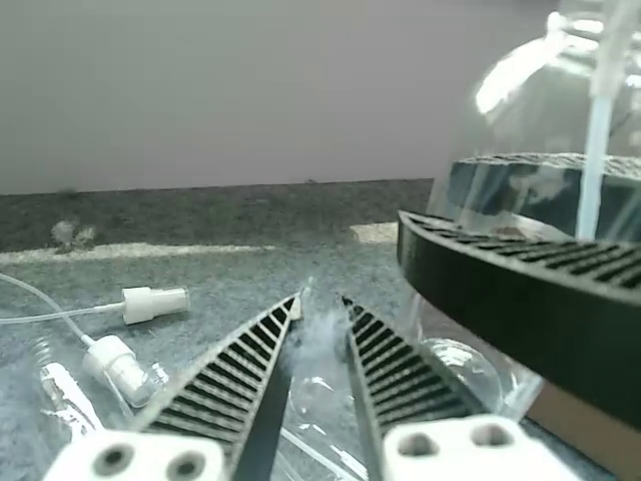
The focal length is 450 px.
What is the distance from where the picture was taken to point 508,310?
2.87 inches

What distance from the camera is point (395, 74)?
48.3 centimetres

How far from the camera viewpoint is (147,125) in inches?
16.62

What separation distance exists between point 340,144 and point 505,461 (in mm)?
456

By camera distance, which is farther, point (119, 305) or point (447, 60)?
point (447, 60)

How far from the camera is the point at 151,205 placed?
0.43 meters

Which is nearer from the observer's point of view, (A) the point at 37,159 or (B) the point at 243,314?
(B) the point at 243,314

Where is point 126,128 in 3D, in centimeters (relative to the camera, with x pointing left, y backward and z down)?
(17.9, -41.7, -10.2)

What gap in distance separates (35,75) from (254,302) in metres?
0.26

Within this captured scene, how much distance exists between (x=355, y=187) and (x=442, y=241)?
0.45 meters

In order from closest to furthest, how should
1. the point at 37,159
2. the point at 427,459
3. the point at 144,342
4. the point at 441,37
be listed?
the point at 427,459, the point at 144,342, the point at 37,159, the point at 441,37

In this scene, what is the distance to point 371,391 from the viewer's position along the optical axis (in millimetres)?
96

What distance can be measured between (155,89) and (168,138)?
4.7 centimetres

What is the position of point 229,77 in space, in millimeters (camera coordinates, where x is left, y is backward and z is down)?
(86, -426, -152)

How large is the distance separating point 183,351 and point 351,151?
31.2 centimetres

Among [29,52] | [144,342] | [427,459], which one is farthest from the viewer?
[29,52]

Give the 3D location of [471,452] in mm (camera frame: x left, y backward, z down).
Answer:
(-24, -73, 34)

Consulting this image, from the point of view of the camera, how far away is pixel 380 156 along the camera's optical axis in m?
0.53

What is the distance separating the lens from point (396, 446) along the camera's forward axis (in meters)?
0.08

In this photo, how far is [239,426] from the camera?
0.09 metres

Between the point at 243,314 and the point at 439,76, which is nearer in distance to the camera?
the point at 243,314

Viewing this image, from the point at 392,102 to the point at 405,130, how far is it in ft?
0.13

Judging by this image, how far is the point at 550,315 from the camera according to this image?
67mm
